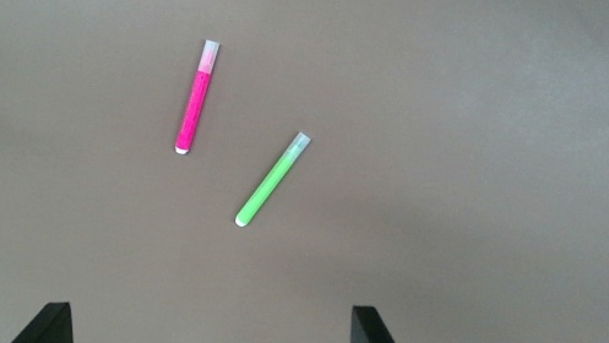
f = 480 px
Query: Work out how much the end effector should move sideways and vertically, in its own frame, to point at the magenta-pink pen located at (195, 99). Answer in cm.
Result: left by 4.5 centimeters, up by 6.7 centimeters
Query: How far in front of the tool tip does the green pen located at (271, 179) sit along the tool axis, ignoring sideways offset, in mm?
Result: 386 millimeters
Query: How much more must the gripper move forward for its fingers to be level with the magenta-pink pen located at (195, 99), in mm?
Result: 386 millimeters
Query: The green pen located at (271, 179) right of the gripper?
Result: yes
